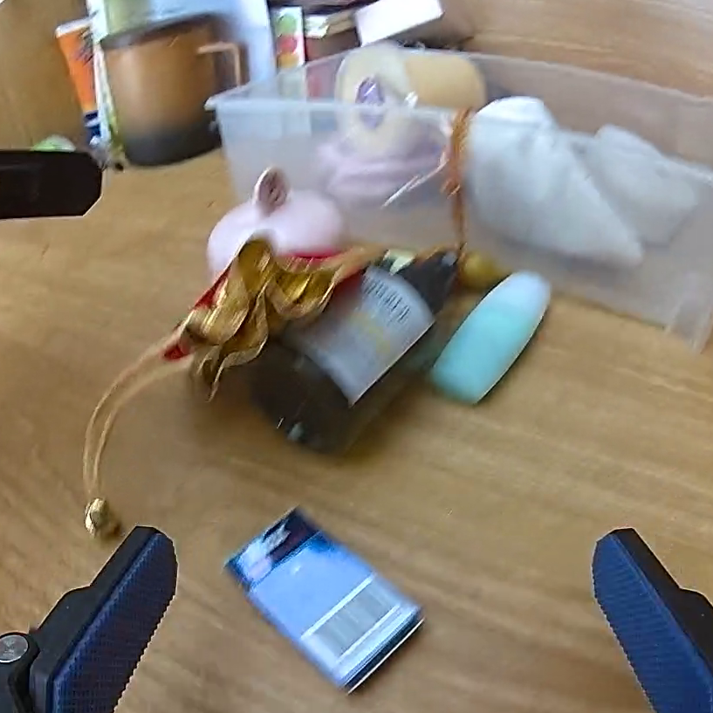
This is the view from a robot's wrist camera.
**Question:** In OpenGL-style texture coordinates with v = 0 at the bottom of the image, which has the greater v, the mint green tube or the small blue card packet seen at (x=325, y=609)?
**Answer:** The mint green tube

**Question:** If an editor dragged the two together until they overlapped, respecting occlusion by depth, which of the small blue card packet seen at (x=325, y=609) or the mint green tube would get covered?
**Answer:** The mint green tube

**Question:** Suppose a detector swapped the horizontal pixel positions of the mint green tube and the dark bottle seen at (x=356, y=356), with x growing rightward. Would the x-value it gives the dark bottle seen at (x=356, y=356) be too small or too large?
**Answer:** Too large

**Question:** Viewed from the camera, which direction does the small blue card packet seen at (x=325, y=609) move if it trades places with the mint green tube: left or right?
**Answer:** Right

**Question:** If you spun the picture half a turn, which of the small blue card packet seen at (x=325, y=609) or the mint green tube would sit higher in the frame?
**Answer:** The small blue card packet

